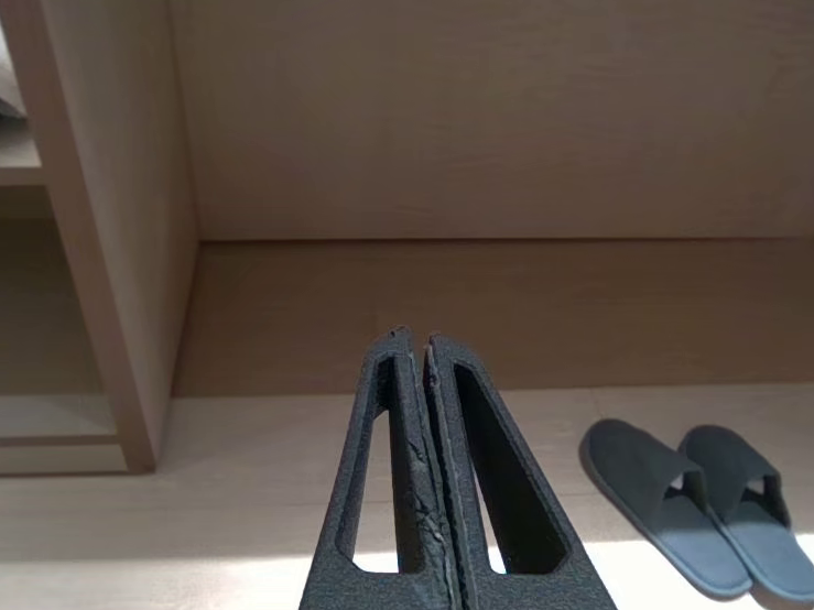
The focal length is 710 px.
Query: Need depth of the grey fabric near (632, 466) from the camera. Measure in centimeters. Digits only.
Result: 90.3
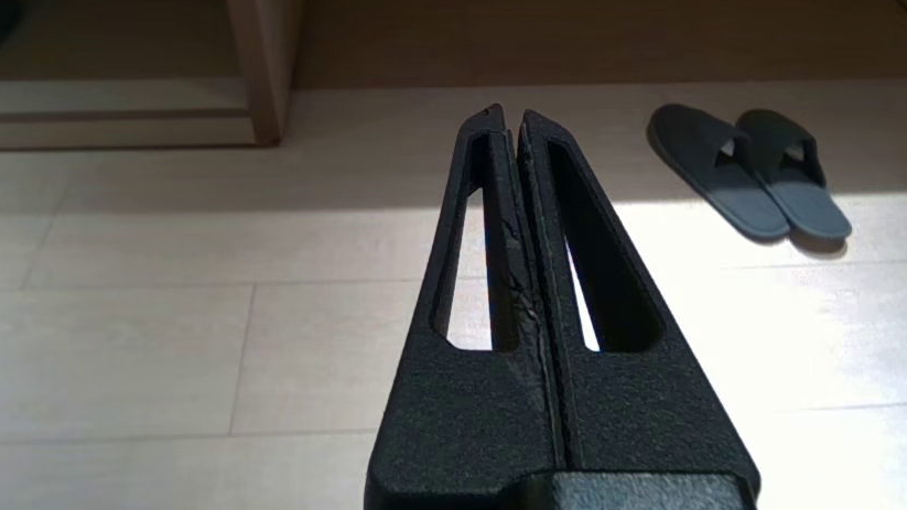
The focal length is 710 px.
Query: Need depth of the grey fabric near (688, 136) from the camera. Measure in centimeters. Digits only.
Result: 106.2
